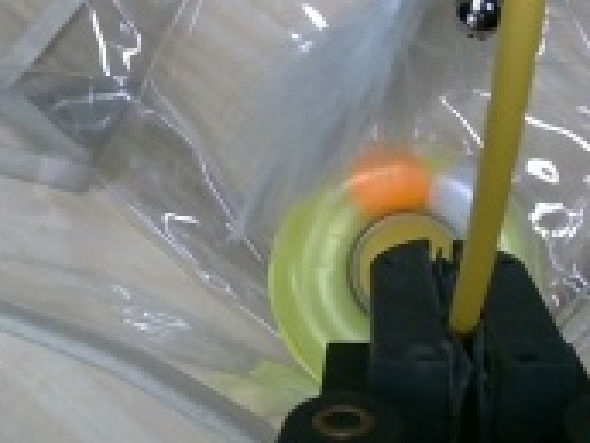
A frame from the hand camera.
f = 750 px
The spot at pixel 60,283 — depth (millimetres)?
Roughly 308 mm

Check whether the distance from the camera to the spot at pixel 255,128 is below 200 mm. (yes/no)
No

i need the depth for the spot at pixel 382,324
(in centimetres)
Roughly 9.1 cm

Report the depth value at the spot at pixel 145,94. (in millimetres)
Roughly 311 mm

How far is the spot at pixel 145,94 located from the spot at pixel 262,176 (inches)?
Roughly 2.2 in

